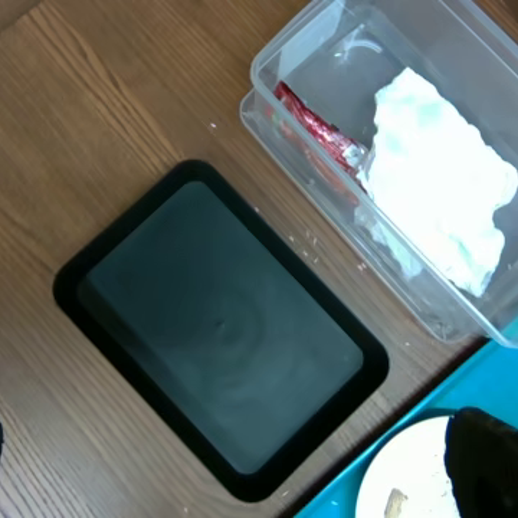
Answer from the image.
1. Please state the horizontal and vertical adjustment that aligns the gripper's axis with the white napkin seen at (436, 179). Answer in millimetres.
right by 200 millimetres, down by 53 millimetres
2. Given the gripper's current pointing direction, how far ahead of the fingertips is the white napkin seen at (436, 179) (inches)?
14.3 inches
